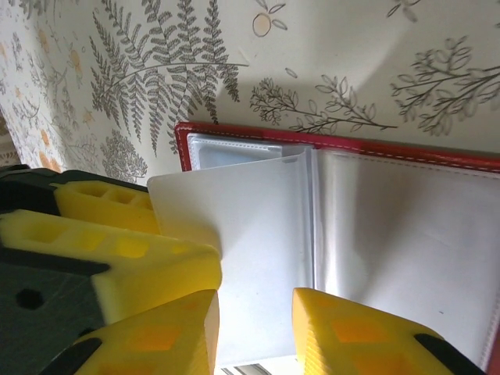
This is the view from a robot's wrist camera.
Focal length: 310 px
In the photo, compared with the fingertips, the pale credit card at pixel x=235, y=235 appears higher.
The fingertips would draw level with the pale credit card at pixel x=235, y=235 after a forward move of 2.7 centimeters.
